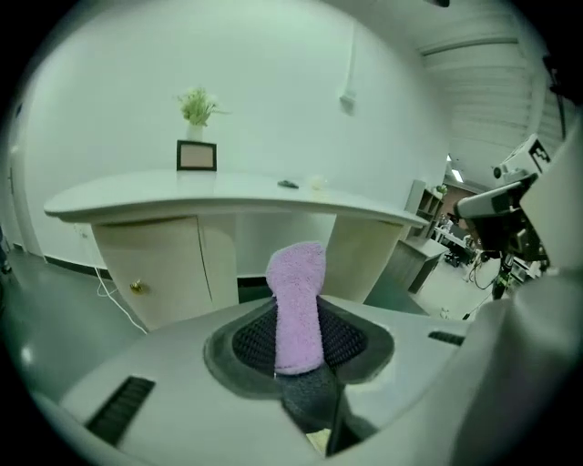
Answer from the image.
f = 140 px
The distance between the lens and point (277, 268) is 10.5 centimeters.
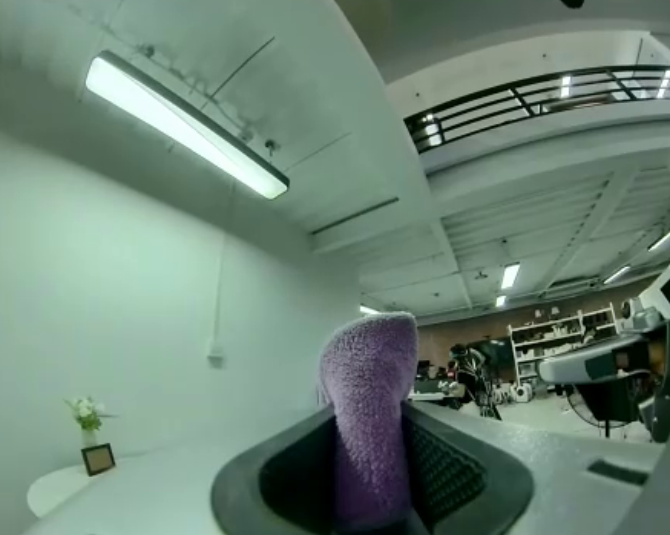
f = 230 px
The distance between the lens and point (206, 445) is 103.9 centimeters.
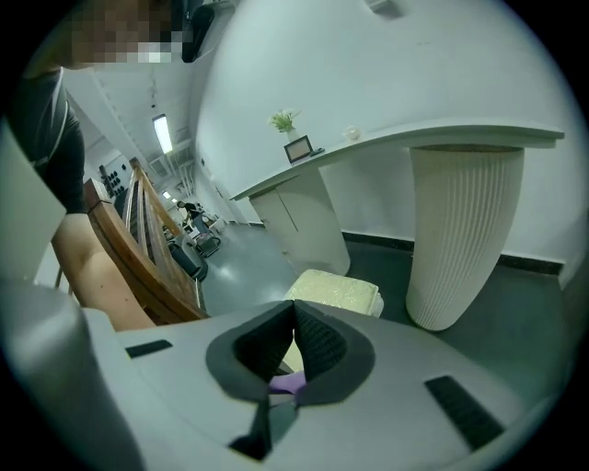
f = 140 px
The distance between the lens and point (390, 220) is 77.4 centimeters.
